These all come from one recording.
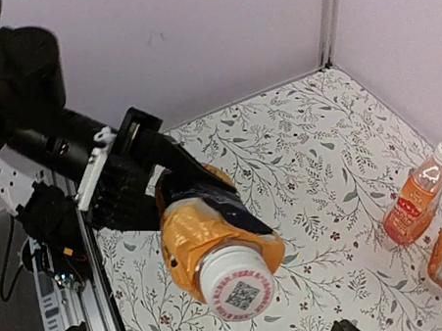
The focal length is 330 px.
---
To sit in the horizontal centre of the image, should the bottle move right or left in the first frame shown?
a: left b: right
a: left

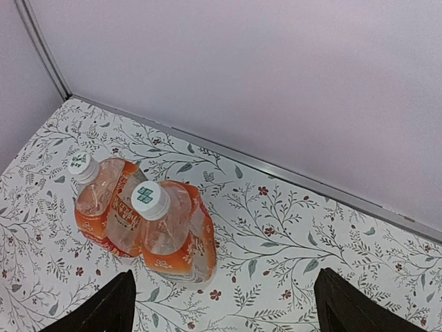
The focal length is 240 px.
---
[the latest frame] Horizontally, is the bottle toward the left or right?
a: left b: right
a: left

